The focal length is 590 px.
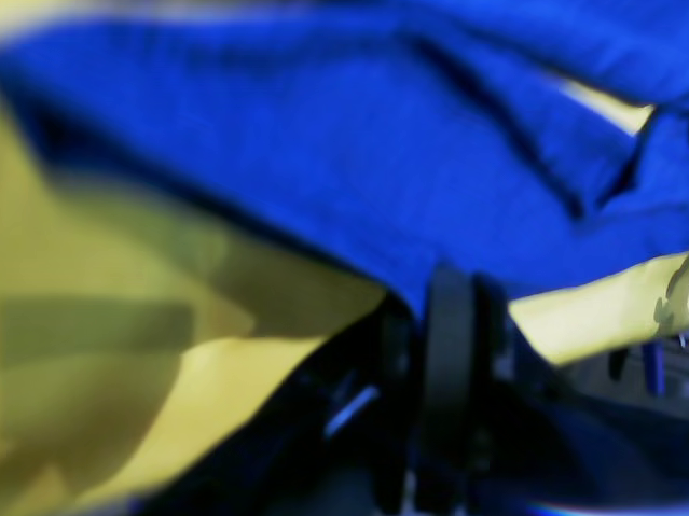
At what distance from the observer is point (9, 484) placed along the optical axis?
0.472ft

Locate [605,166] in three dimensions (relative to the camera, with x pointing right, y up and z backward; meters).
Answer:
(0.124, 0.044, -0.267)

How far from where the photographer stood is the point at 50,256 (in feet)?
0.456

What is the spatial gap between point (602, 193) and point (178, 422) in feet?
0.703

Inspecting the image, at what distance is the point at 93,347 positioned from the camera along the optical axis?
0.149m

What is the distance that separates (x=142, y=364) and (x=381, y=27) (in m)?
0.116

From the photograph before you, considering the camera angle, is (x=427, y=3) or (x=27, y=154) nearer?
(x=27, y=154)

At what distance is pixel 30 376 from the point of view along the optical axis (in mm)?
142

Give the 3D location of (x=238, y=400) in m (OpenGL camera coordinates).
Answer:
(-0.030, -0.043, -0.178)

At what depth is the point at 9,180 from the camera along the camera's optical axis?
0.131 metres

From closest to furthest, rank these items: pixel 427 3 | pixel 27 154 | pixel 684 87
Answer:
pixel 27 154
pixel 427 3
pixel 684 87

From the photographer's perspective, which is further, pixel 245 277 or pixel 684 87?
pixel 684 87

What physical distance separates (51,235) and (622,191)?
252 millimetres

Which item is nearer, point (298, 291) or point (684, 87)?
point (298, 291)

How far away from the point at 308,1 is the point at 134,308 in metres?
0.092

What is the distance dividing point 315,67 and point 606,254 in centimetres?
18.4

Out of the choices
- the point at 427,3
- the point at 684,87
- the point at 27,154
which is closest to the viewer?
the point at 27,154

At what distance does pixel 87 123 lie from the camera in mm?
135

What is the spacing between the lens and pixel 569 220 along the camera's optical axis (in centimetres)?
25.6

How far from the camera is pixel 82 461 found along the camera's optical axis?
0.153m

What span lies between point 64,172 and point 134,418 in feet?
0.211

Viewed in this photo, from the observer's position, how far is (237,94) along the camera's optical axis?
6.25 inches

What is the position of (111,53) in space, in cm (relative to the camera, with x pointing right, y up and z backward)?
(-4.8, 4.3, -13.7)
